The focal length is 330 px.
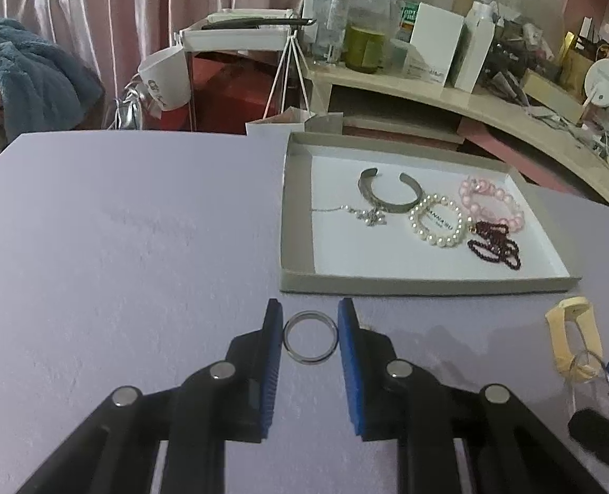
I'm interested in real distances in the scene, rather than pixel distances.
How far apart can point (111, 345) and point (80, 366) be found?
2.9cm

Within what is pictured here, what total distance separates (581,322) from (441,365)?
161mm

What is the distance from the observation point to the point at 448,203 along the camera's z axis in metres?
0.319

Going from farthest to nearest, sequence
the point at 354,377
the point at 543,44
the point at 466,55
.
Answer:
the point at 543,44
the point at 466,55
the point at 354,377

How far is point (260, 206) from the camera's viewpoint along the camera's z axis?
292 mm

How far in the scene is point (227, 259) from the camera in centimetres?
24.9

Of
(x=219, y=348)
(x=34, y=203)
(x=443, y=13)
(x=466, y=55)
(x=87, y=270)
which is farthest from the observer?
(x=466, y=55)

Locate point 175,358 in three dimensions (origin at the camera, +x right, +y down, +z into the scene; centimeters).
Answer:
(-8.4, 7.4, 19.1)

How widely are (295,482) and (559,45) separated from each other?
1368mm

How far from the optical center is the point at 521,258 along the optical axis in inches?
11.04

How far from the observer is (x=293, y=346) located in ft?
0.679

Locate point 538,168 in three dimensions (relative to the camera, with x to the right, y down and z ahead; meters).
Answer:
(0.534, -0.172, 0.585)

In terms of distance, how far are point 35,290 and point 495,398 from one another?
0.305m

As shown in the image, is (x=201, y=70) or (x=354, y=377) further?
(x=201, y=70)

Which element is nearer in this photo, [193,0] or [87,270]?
[87,270]

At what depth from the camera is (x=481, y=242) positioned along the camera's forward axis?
28.5 centimetres

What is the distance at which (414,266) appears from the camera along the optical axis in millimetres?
261

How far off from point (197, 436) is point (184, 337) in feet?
0.538

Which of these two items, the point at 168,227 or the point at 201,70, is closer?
the point at 168,227

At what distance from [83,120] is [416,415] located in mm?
1162

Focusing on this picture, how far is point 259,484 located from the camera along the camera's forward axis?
0.145 metres

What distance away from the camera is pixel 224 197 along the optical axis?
295 millimetres

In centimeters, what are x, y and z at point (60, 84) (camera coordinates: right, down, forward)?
(-72.5, -46.4, 66.0)
